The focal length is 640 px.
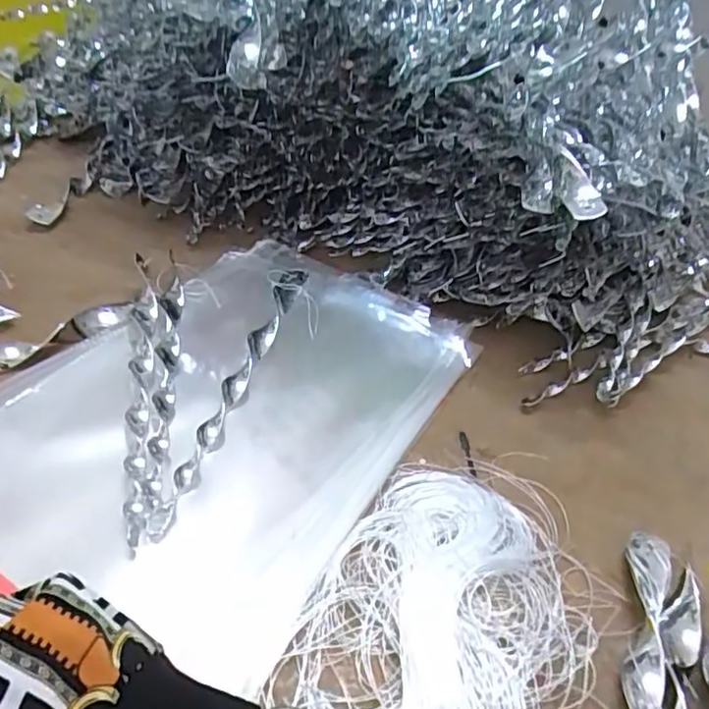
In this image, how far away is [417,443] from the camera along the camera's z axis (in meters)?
0.45

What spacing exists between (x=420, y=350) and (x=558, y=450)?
0.13 meters

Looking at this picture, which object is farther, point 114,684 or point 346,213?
point 346,213

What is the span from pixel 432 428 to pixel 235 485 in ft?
0.50

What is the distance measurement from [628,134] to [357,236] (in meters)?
0.25

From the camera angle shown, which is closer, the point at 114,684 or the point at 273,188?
the point at 114,684

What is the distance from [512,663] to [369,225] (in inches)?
16.48

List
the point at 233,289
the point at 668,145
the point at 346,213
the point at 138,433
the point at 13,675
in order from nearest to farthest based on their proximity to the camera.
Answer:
the point at 13,675 → the point at 138,433 → the point at 668,145 → the point at 233,289 → the point at 346,213

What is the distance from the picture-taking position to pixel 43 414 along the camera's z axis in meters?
0.41

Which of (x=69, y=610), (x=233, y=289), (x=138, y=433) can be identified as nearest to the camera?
(x=69, y=610)

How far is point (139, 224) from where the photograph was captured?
26.37 inches

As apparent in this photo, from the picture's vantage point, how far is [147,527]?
0.35 metres

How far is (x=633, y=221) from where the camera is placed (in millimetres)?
551

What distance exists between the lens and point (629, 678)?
336mm

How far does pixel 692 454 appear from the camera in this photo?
492 mm

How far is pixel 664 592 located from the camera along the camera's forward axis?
0.38 meters

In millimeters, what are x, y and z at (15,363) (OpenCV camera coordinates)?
(-249, 7, 468)

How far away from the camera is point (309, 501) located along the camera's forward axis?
1.318 feet

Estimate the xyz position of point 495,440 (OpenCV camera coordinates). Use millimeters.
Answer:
(105, 64, 474)

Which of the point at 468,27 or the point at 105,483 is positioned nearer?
the point at 105,483

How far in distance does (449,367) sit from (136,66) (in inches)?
17.44

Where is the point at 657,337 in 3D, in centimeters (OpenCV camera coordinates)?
(28.5, -1.6, 60.1)
